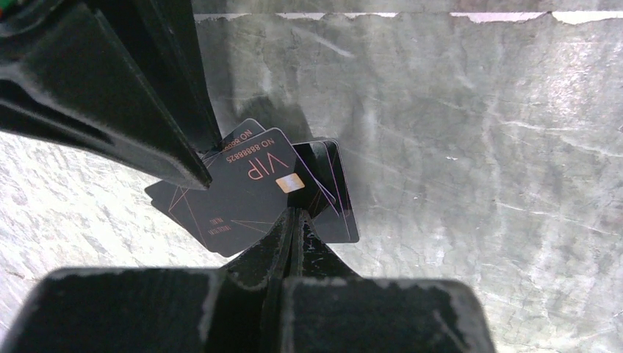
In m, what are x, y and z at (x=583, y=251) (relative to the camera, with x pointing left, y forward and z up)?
(-0.107, 0.123, -0.029)

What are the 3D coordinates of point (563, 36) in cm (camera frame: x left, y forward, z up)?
(-7.4, 9.2, 4.2)

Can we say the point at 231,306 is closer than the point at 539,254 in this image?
Yes

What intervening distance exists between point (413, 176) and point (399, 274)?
57mm

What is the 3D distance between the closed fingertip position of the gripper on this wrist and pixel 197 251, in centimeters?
8.7

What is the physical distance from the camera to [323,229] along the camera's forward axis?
153mm

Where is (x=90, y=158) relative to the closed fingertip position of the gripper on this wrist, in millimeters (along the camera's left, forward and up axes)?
(124, 37, 29)

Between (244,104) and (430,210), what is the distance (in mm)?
92

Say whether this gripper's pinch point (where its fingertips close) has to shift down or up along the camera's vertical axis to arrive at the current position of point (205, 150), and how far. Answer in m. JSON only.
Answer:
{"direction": "up", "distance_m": 0.030}

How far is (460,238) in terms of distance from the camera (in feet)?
0.450

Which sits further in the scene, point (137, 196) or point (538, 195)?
point (137, 196)

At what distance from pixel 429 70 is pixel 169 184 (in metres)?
0.132

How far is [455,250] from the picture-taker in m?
0.141

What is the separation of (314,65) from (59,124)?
8.4cm

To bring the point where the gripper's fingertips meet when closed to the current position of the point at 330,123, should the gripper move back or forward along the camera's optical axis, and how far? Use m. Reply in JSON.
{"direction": "back", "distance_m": 0.020}

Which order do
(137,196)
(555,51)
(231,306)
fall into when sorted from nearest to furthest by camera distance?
(231,306), (555,51), (137,196)

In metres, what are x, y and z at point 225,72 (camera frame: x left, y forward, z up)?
(0.036, 0.132, 0.044)

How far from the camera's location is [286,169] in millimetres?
141

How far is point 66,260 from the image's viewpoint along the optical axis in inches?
10.29

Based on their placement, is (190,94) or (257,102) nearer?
(190,94)

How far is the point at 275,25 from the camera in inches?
4.57

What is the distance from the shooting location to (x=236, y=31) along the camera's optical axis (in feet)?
0.399

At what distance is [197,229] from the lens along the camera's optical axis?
0.572 feet

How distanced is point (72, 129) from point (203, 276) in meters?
0.091

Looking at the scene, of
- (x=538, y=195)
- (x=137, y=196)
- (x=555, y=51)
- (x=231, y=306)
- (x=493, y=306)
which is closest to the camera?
(x=231, y=306)

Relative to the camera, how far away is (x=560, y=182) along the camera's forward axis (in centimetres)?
11.3

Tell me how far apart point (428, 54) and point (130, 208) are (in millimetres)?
189
